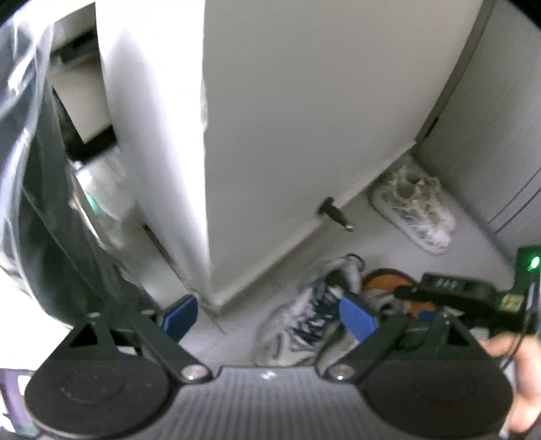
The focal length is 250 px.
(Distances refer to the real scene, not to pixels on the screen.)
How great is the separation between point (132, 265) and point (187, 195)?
1.056 ft

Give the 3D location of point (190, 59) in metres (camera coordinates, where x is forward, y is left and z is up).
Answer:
(0.100, 0.042, 0.093)

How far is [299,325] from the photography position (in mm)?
363

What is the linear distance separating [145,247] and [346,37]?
19.02 inches

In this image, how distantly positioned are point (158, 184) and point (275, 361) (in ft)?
0.960

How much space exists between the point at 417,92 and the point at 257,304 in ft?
1.835

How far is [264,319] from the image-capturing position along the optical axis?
0.443m

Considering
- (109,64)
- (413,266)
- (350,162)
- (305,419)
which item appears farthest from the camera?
(413,266)

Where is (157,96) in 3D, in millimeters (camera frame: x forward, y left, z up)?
(145, 82, 104)

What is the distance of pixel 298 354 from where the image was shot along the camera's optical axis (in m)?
0.347

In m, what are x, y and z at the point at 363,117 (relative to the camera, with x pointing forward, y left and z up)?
(0.300, -0.129, 0.169)

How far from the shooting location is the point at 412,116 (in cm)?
51.2

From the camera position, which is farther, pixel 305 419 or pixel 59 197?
pixel 59 197

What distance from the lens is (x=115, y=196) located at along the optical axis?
1.380 feet

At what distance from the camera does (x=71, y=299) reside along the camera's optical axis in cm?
17.6

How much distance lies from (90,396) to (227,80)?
0.150 meters

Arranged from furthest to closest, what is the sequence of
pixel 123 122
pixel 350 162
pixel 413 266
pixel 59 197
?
pixel 413 266 > pixel 350 162 > pixel 123 122 > pixel 59 197

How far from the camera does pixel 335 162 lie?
34.8 centimetres

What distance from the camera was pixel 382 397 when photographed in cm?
4.6

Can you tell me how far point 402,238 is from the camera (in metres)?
0.606

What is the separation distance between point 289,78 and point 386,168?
22.62 inches

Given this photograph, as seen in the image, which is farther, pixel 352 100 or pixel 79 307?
pixel 352 100

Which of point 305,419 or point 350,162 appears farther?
point 350,162
